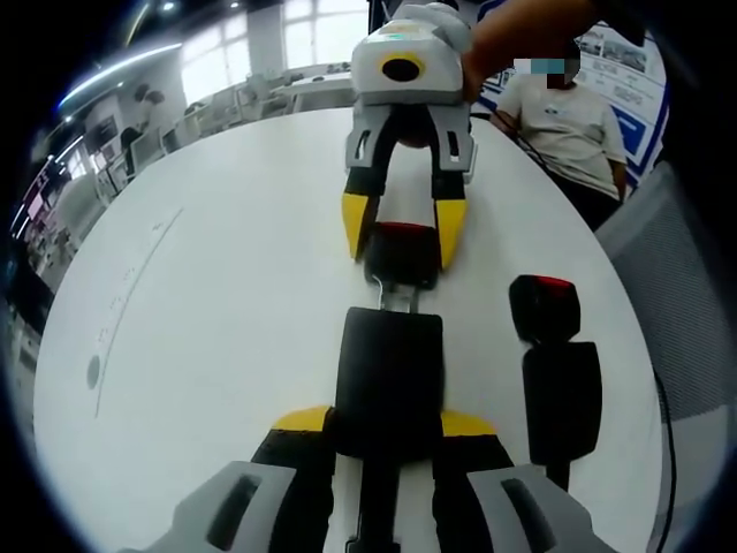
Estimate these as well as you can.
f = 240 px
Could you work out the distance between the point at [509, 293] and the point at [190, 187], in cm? roughly 46.2 centimeters
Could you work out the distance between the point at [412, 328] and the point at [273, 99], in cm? roughly 278.0 centimeters
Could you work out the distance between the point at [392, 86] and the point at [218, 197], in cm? roughly 25.4 centimeters
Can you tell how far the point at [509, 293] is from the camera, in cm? roughly 16.3 centimeters
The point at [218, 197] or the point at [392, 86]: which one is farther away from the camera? the point at [218, 197]
